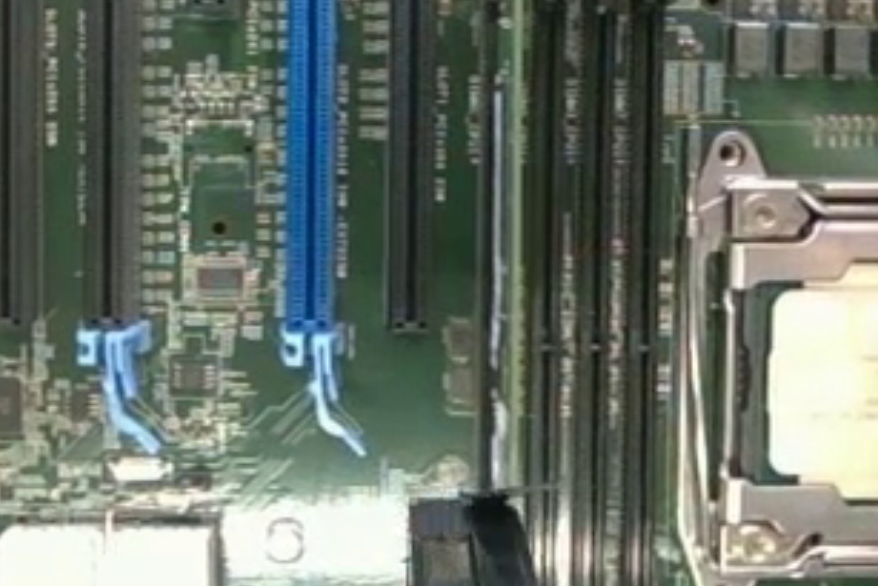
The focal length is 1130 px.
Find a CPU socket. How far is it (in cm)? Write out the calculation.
Pixel: (859, 381)
Endpoints: (863, 181), (863, 575)
Apparent span = 575 - 181 = 394 px
Actual span ~ 8.3 cm
Depth = focal length * actual span / apparent span = 1130 * 8.3 / 394 = 23.8 cm
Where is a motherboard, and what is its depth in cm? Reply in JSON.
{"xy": [307, 144], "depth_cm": 23.0}
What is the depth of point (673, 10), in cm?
23.5
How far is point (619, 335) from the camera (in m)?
0.236
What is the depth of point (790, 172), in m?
0.237
